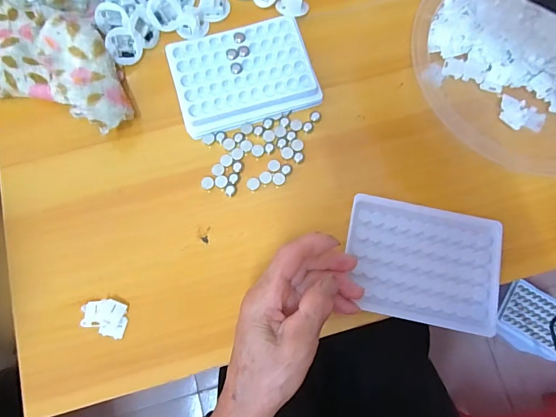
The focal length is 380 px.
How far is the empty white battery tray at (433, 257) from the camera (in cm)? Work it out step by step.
Opposite edges: (345, 249), (499, 280)
True size ~ 13.4 cm
Size in the image = sqrt((499 - 345)**2 + (280 - 249)**2) = 157 px
Depth = focal length * true size / size in the image = 380 * 13.4 / 157 = 32.4 cm
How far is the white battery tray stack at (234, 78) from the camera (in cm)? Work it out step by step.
Opposite edges: (176, 94), (309, 57)
True size ~ 12.8 cm
Size in the image = sqrt((309 - 176)**2 + (94 - 57)**2) = 138 px
Depth = focal length * true size / size in the image = 380 * 12.8 / 138 = 35.2 cm
